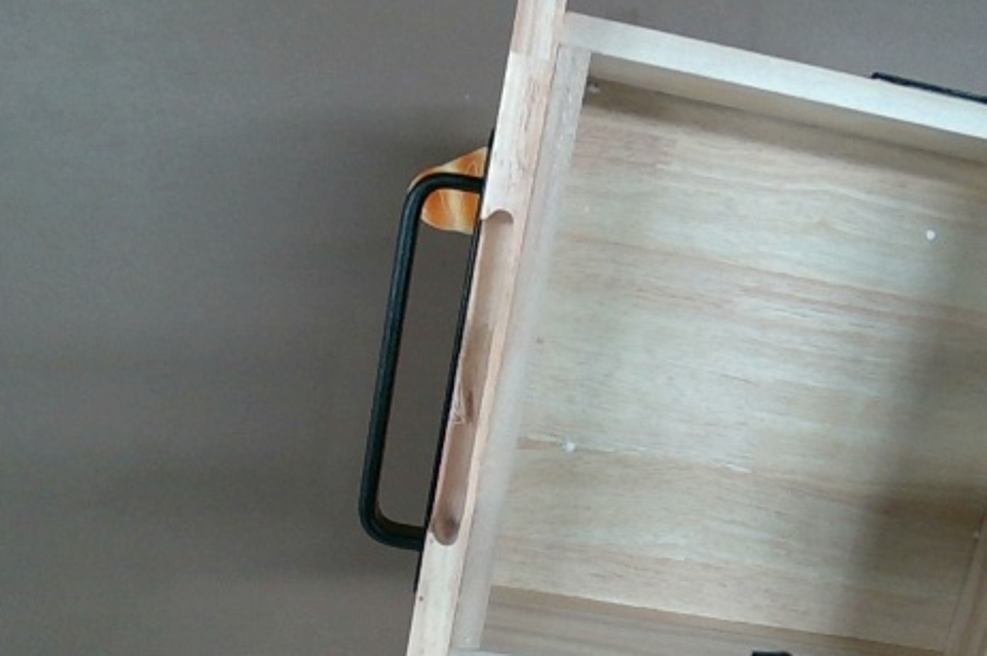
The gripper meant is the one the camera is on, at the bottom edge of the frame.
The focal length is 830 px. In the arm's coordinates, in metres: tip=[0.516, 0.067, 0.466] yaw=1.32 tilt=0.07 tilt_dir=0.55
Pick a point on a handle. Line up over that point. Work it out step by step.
Handle: at (393, 533)
Spot straight below the gripper: (508, 390)
Offset right in the picture: about -0.059 m
Offset up in the picture: about -0.080 m
Picture right, in the arm's axes = (cos(yaw), sin(yaw)) = (cos(1.32), sin(1.32)) = (0.248, 0.969)
Picture up, in the arm's axes = (-sin(yaw), cos(yaw)) = (-0.969, 0.248)
Move = offset right * picture right + offset up * picture up = -0.059 * (0.248, 0.969) + (-0.080) * (-0.969, 0.248) = (0.063, -0.077) m
Target = tip + move = (0.516, 0.067) + (0.063, -0.077) = (0.579, -0.010) m
Length of the move = sqrt(0.063^2 + (-0.077)^2) = 0.099 m
Lined up already (within 0.02 m)? 0.099 >= 0.02, so no
